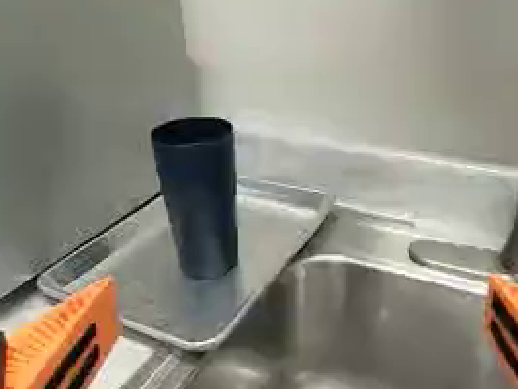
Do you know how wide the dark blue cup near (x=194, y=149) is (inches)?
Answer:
2.9 in
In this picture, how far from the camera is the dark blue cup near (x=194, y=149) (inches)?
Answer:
18.1 in
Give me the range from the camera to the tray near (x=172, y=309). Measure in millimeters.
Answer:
492 mm
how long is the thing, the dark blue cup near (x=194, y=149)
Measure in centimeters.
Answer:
18.3 cm
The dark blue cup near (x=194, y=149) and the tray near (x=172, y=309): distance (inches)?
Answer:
6.8 in
